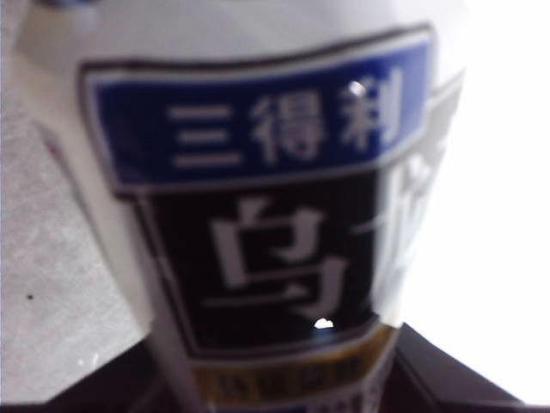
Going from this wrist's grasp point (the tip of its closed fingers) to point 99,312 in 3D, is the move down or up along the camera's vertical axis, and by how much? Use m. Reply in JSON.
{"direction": "down", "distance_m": 0.056}

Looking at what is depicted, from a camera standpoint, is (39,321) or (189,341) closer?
(189,341)

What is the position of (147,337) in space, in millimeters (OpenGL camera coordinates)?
(-31, -31, -90)

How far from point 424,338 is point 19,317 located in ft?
0.856

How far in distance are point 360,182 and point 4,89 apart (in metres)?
0.187

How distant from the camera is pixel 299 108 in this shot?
0.062 metres

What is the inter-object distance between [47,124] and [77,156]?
0.015 metres

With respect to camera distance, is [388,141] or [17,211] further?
[17,211]

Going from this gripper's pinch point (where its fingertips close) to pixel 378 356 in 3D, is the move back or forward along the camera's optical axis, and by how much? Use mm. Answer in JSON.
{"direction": "back", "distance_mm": 48}

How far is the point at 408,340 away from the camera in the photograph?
87 millimetres

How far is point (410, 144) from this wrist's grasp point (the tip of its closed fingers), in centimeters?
10.2

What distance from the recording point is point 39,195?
0.756 ft

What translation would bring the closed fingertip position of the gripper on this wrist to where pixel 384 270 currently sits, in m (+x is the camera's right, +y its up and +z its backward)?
(0.041, 0.003, -0.035)

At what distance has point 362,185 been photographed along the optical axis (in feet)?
0.376

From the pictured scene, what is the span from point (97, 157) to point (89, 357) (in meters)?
0.322

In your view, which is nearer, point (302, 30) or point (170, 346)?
point (170, 346)

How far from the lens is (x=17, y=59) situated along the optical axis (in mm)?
120

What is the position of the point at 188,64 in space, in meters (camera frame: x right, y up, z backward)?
(-0.018, 0.027, -0.074)

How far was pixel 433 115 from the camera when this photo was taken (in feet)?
0.682

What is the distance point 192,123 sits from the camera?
0.180 ft

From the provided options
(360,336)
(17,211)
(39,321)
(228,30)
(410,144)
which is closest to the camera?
(360,336)

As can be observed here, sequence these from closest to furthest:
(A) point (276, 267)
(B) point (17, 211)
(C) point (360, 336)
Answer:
(A) point (276, 267)
(C) point (360, 336)
(B) point (17, 211)

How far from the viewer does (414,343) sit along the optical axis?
0.086 m

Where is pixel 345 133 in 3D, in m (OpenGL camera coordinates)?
(0.014, 0.016, -0.086)

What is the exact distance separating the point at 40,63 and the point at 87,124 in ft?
0.198

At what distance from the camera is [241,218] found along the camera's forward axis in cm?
5.0
